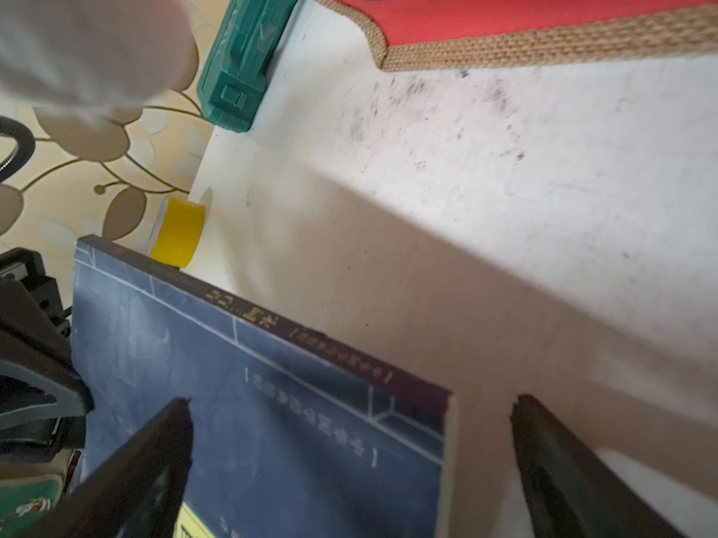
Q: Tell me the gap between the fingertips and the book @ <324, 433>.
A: The book @ <324, 433> is 0.008 m away.
